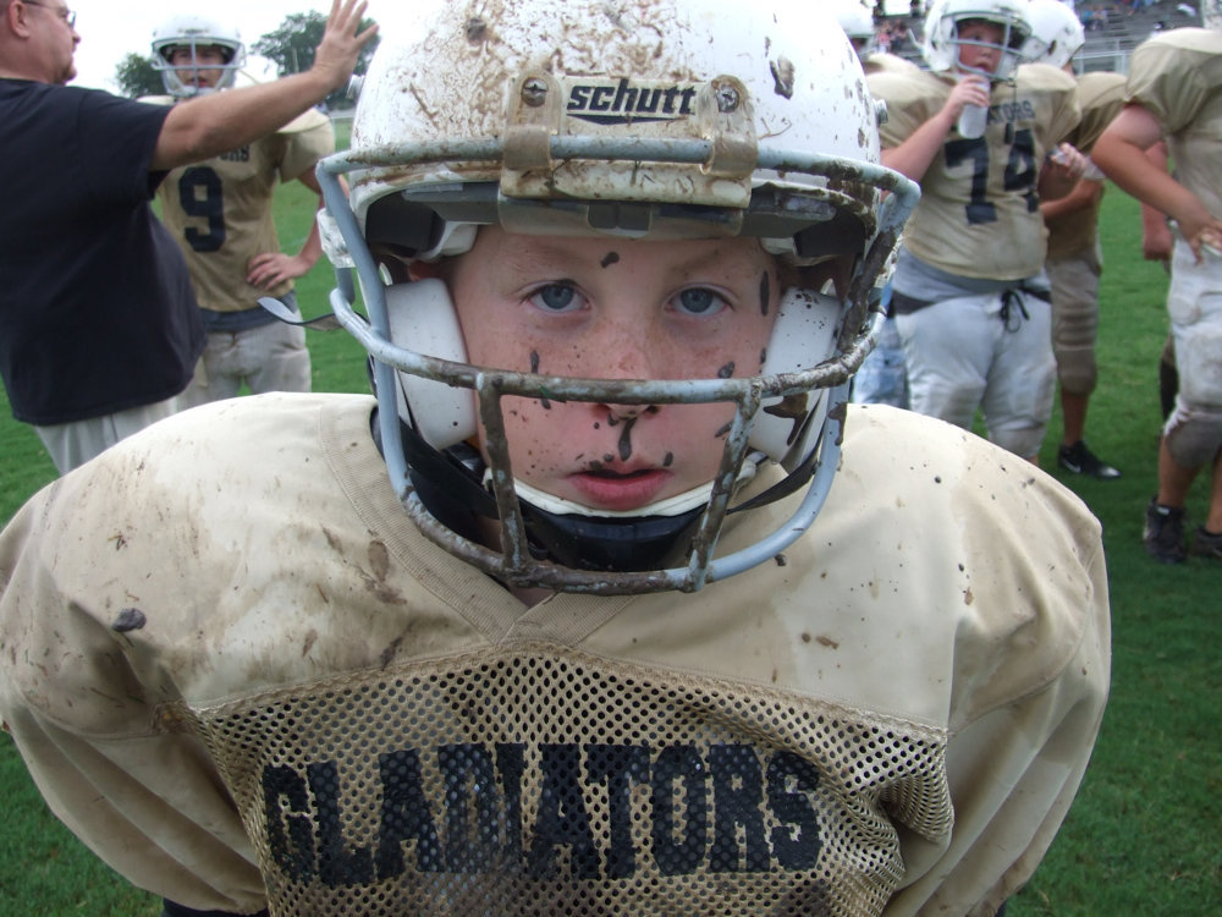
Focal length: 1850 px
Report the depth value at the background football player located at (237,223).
430 centimeters
